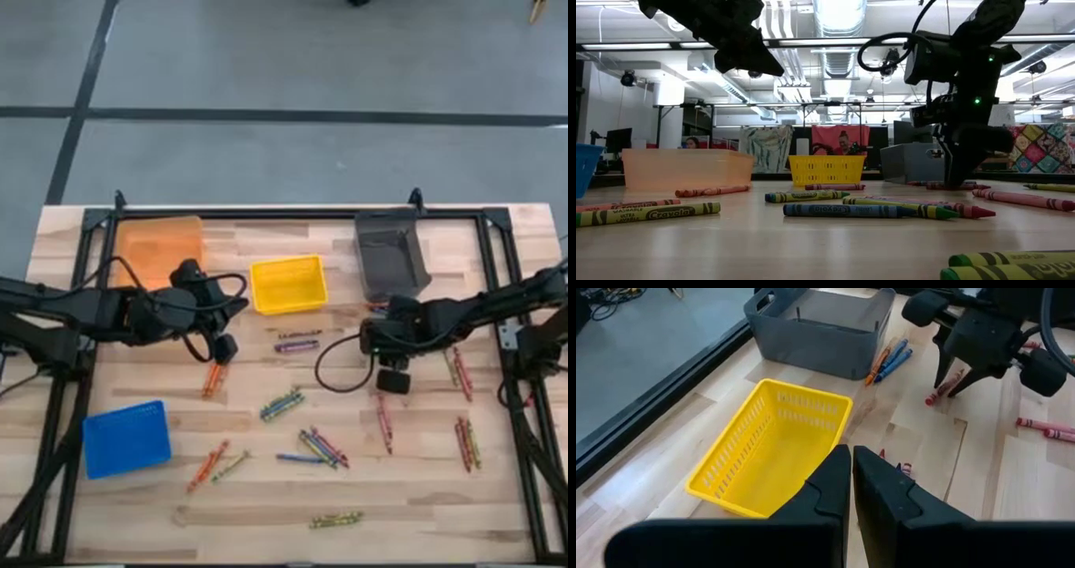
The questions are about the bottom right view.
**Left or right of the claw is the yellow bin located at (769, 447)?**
Left.

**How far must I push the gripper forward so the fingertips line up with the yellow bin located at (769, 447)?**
Looks like 213 mm.

